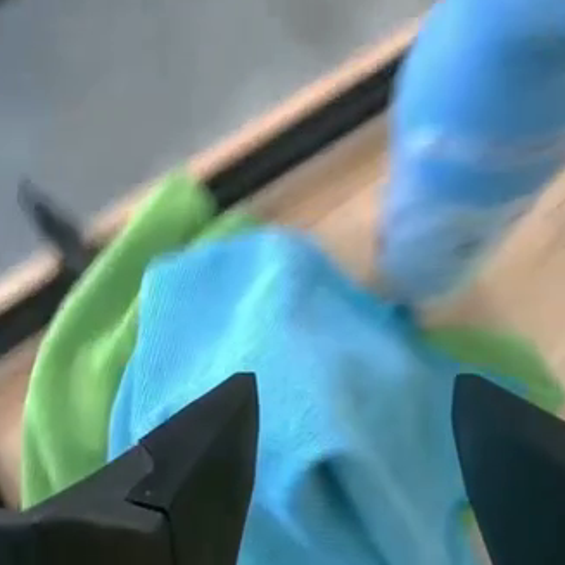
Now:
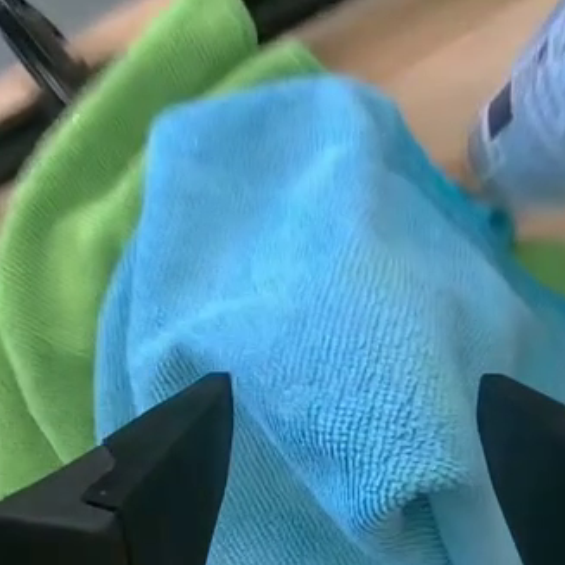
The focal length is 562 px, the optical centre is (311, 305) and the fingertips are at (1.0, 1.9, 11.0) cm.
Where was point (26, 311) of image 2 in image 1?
[56, 419]
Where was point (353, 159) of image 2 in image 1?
[277, 277]
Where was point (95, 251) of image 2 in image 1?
[106, 370]
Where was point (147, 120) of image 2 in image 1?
[140, 273]
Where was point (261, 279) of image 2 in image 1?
[222, 365]
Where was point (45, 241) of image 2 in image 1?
[69, 368]
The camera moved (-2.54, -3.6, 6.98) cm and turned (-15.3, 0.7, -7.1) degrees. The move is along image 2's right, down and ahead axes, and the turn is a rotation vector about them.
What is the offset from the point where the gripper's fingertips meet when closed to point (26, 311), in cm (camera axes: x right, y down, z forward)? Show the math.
In image 1: (56, 419)
Lens distortion: small
With the camera's turn undone = (56, 419) rotated by (15.3, -0.7, 7.1) degrees = (48, 235)
Disparity in y = 235 - 311 = -76 px
Pixels from centre = 235 - 305 = -70 px
Depth = (focal length * move down - pixels from centre * move ahead) / disparity = (562 * (-3.6) - (-70) * 6.98) / (-76) = (-2023.2 - (-488.6)) / (-76) = -1534.6 / (-76) = 20.2 cm
Right of the camera = (x - centre x) * depth / focal length = (26 - 311) * 20.2 / 562 = -10.2 cm
Down from the camera = (y - centre y) * depth / focal length = (311 - 305) * 20.2 / 562 = 0.2 cm
Offset = (right, down, depth) - fingertips = (-10.2, 0.2, 20.2) - (1.0, 1.9, 11.0) = (-11.2, -1.7, 9.2) cm
Between the fingers? no
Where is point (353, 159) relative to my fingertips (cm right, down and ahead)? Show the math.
In image 1: (277, 277)
Lens distortion: small
With the camera's turn undone = (277, 277) rotated by (15.3, -0.7, 7.1) degrees = (282, 116)
Disparity in x = 282 - 353 = -71 px
Pixels from centre = 282 - 311 = -29 px
Depth = (focal length * move right - pixels from centre * move ahead) / disparity = (562 * (-2.54) - (-29) * 6.98) / (-71) = (-1427.48 - (-202.42)) / (-71) = -1225.06 / (-71) = 17.3 cm
Right of the camera = (x - centre x) * depth / focal length = (353 - 311) * 17.3 / 562 = 1.3 cm
Down from the camera = (y - centre y) * depth / focal length = (159 - 305) * 17.3 / 562 = -4.5 cm
Offset = (right, down, depth) - fingertips = (1.3, -4.5, 17.3) - (1.0, 1.9, 11.0) = (0.3, -6.4, 6.3) cm
Between the fingers? no
